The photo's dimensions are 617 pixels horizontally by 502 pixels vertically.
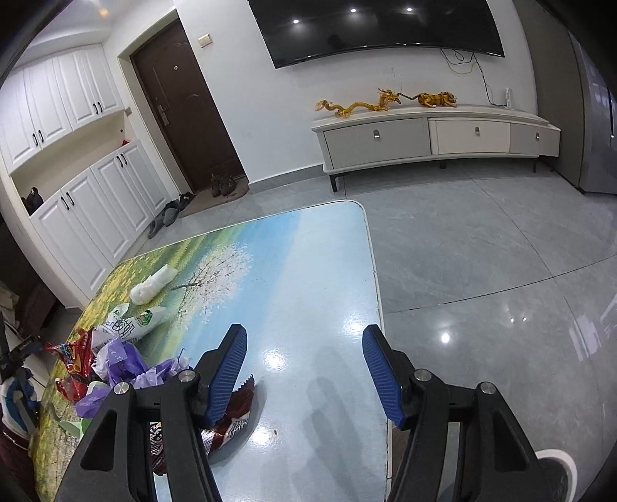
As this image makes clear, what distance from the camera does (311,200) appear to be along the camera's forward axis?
130.7cm

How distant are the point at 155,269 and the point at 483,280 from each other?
888mm

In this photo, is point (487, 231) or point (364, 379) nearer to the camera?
point (364, 379)

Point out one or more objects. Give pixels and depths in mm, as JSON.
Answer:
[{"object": "crumpled white tissue", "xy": [152, 286], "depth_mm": 266}, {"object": "TV cabinet", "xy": [436, 139], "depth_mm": 1005}, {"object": "low table", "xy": [309, 270], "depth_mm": 217}, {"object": "brown wrapper", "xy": [231, 421], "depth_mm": 126}]

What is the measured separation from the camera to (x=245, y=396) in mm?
140

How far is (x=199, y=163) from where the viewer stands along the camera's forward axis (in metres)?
1.97

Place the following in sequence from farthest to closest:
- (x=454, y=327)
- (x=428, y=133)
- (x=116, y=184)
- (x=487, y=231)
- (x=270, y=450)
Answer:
(x=116, y=184), (x=428, y=133), (x=487, y=231), (x=454, y=327), (x=270, y=450)

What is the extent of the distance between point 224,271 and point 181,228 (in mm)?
1697

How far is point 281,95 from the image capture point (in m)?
1.15

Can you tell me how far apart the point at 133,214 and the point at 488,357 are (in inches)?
94.94

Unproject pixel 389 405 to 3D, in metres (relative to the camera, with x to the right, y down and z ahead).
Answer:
(0.030, 0.049, 0.070)

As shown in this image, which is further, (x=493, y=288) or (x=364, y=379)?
(x=493, y=288)

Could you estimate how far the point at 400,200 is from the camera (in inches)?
42.26

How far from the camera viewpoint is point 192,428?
50mm

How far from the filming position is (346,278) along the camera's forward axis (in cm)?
19.7

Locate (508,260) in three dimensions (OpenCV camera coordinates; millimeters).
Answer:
(748, -31, 637)

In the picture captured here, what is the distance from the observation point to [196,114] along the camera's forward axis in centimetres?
161.9

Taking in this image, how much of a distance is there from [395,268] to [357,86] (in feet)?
3.61
